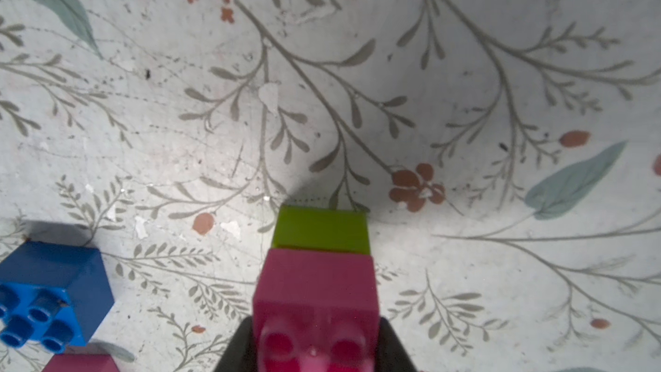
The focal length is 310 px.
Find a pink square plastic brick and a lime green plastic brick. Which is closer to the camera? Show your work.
Pink square plastic brick: pixel (315, 302), depth ≈ 7.8 cm
Lime green plastic brick: pixel (309, 227), depth ≈ 10.4 cm
Compare the depths: 7.8 < 10.4
Closer to the camera: pink square plastic brick
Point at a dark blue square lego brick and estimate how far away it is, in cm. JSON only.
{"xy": [49, 298], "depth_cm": 11.5}
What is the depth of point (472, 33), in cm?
8.7
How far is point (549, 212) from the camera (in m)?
0.111
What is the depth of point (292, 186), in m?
0.112
